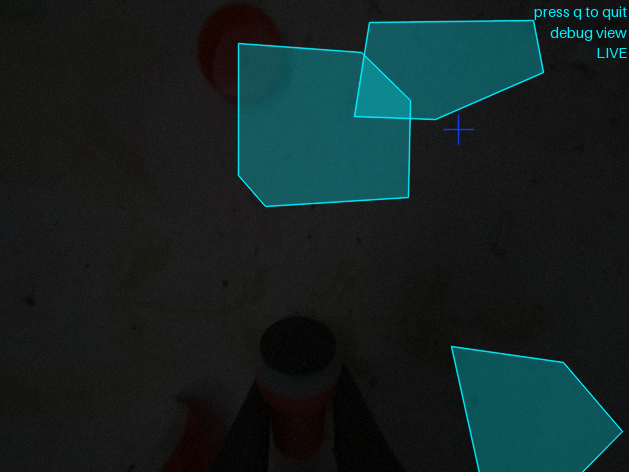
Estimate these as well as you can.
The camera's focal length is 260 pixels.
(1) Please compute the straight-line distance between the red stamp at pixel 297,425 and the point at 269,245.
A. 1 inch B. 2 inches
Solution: B
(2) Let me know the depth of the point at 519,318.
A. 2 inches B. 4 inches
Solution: B
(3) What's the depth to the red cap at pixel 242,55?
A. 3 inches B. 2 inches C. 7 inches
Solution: A
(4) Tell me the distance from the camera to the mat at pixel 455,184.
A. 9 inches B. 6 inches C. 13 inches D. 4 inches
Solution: D
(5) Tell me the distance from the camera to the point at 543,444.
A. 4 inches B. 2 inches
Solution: A
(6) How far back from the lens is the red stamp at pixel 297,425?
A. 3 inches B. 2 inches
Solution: A
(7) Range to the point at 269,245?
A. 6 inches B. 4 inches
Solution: B
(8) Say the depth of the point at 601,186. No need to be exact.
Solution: 4 inches.
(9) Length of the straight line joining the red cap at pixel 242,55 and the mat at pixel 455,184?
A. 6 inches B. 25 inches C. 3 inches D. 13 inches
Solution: C
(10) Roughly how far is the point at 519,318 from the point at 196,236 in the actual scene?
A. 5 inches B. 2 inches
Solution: A
